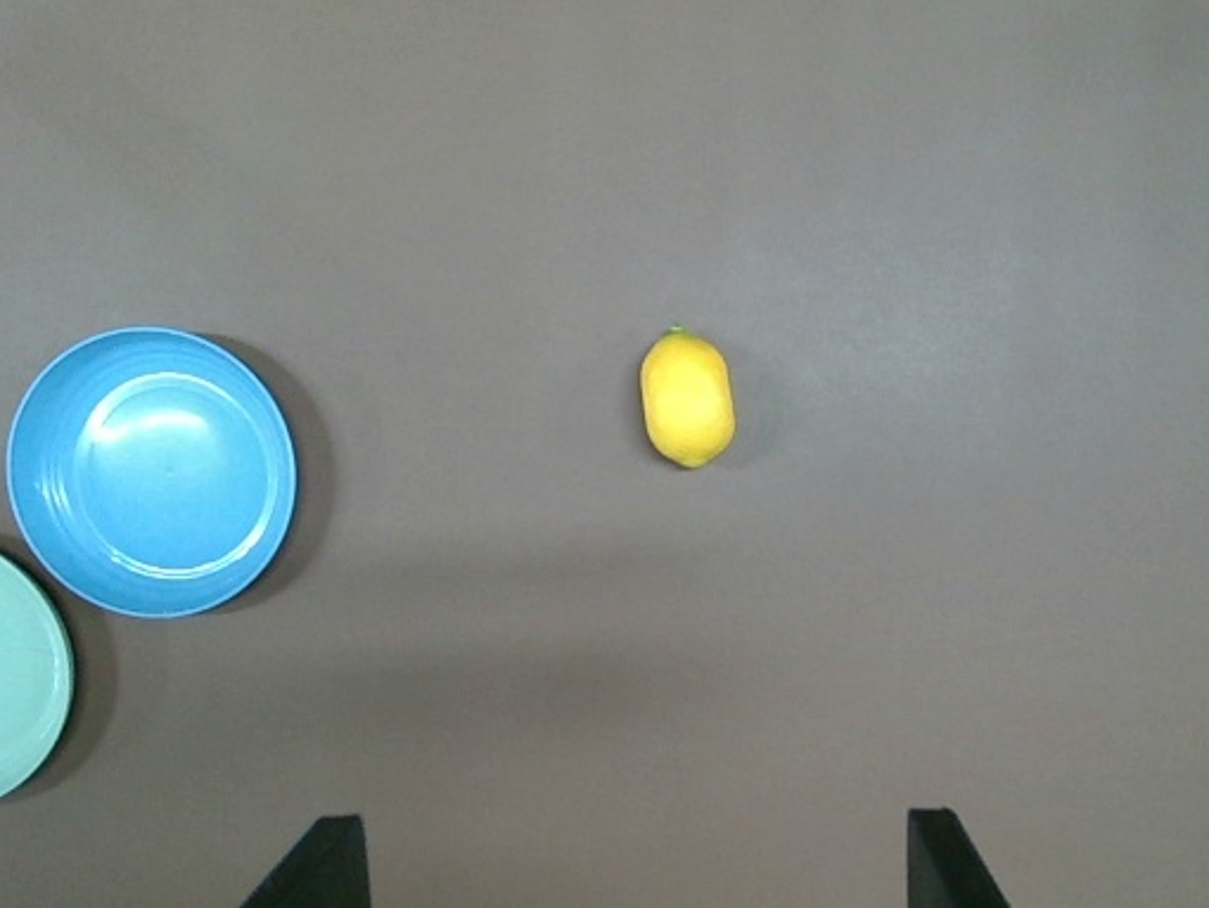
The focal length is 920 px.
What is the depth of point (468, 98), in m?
0.622
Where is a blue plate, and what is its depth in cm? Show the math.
Location: (150, 439)
Edges: (151, 328), (151, 615)
Apparent size = 615 - 328 = 287 px
Real size ~ 19.8 cm
Distance = focal length * real size / apparent size = 920 * 19.8 / 287 = 63.5 cm
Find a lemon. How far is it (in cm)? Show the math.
Location: (686, 385)
Edges: (675, 328), (698, 466)
Apparent size = sqrt((698 - 675)**2 + (466 - 328)**2) = 140 px
Real size ~ 9.0 cm
Distance = focal length * real size / apparent size = 920 * 9.0 / 140 = 59.1 cm
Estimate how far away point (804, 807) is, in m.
0.653
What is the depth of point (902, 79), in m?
0.614
